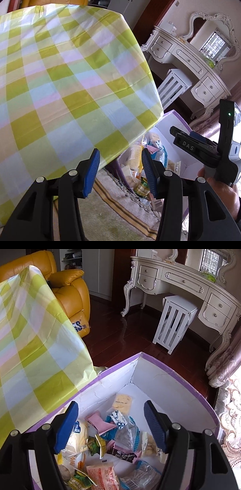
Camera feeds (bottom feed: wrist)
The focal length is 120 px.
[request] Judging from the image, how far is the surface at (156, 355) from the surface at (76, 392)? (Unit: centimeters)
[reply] about 100.6 centimeters
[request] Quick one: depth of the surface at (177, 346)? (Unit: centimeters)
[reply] about 119.2 centimeters
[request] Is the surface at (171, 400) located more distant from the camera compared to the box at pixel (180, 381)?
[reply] yes
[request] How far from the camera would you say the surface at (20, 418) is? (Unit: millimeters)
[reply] about 110 millimeters
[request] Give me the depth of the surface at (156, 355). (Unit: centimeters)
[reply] about 106.9 centimeters
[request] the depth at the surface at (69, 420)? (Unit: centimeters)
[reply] about 8.3 centimeters
